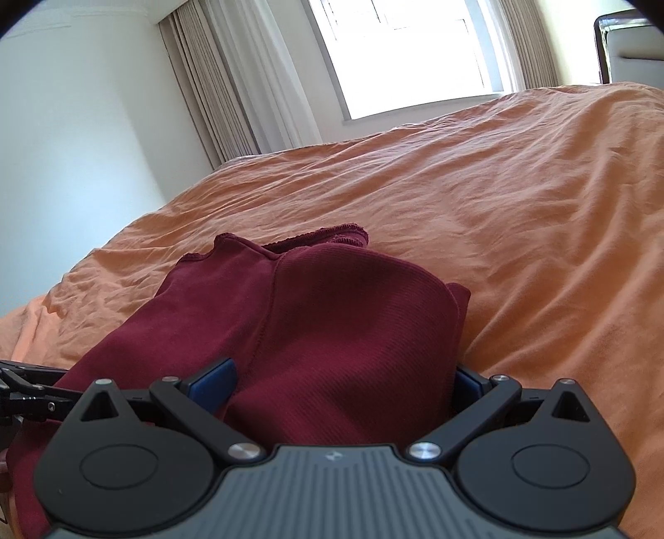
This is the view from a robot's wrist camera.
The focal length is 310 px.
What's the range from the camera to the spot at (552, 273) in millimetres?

141 mm.

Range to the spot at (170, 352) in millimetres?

160 mm.

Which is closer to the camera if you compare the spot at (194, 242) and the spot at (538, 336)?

The spot at (538, 336).

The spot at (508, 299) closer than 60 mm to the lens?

No.

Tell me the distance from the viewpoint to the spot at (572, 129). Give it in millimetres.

259 mm.

